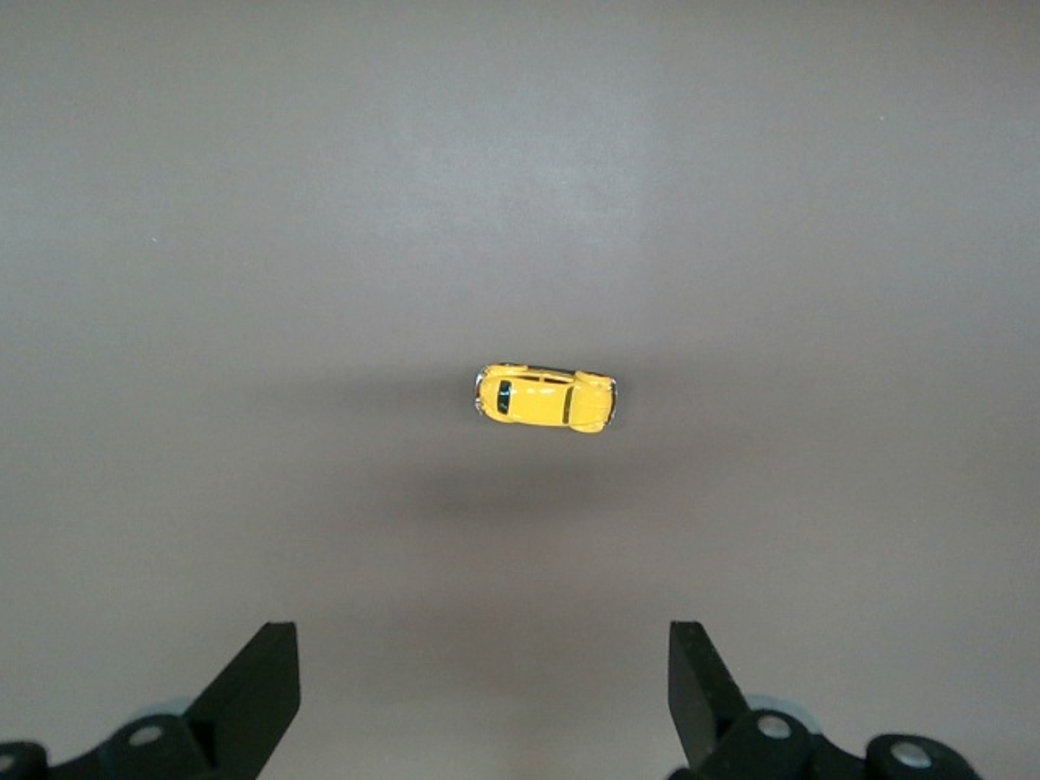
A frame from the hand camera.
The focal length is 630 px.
1. is the yellow beetle car thinner than 19 mm across
[a] No
[b] Yes
[a]
2. Check the length of the yellow beetle car.
[a] 334 mm
[b] 194 mm
[c] 113 mm
[d] 576 mm
[c]
3. Guess how far the yellow beetle car is from the lens.
[a] 488 mm
[b] 785 mm
[a]
